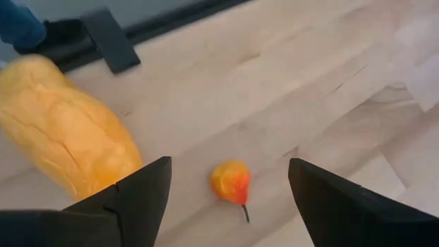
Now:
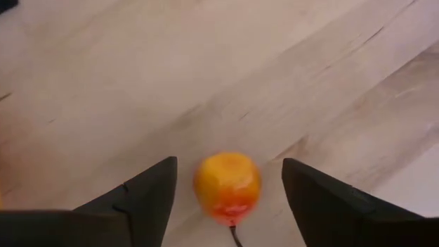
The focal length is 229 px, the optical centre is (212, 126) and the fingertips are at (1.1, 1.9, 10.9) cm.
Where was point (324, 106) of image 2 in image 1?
[309, 128]
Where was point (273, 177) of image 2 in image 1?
[279, 170]
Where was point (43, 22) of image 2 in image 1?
[153, 73]
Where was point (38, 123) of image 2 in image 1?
[147, 128]
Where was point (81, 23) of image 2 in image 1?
[174, 75]
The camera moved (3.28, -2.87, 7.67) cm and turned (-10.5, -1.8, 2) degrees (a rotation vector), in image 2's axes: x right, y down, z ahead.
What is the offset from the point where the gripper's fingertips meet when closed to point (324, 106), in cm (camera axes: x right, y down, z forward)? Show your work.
Match in image 1: (309, 128)
Lens distortion: small
Corrected for the turn = (309, 128) rotated by (10.5, 1.8, -2) degrees = (319, 82)
Parallax in y = 82 - 106 = -24 px
Pixels from centre = 82 - 126 = -44 px
Depth = (focal length * move down - pixels from centre * move ahead) / parallax = (229 * (-2.87) - (-44) * 7.67) / (-24) = (-657.23 - (-337.48)) / (-24) = -319.75 / (-24) = 13.3 cm
Right of the camera = (x - centre x) * depth / focal length = (324 - 212) * 13.3 / 229 = 6.5 cm
Down from the camera = (y - centre y) * depth / focal length = (106 - 126) * 13.3 / 229 = -1.2 cm
Offset = (right, down, depth) - fingertips = (6.5, -1.2, 13.3) - (1.1, 1.9, 10.9) = (5.4, -3.1, 2.4) cm
Between the fingers? no
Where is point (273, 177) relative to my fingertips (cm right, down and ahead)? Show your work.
Match in image 1: (279, 170)
Lens distortion: small
Corrected for the turn = (279, 170) rotated by (10.5, 1.8, -2) degrees = (286, 125)
Parallax in y = 125 - 177 = -52 px
Pixels from centre = 125 - 126 = -1 px
Depth = (focal length * move down - pixels from centre * move ahead) / parallax = (229 * (-2.87) - (-1) * 7.67) / (-52) = (-657.23 - (-7.67)) / (-52) = -649.56 / (-52) = 12.5 cm
Right of the camera = (x - centre x) * depth / focal length = (273 - 212) * 12.5 / 229 = 3.3 cm
Down from the camera = (y - centre y) * depth / focal length = (177 - 126) * 12.5 / 229 = 2.8 cm
Offset = (right, down, depth) - fingertips = (3.3, 2.8, 12.5) - (1.1, 1.9, 10.9) = (2.2, 0.9, 1.6) cm
Between the fingers? maybe
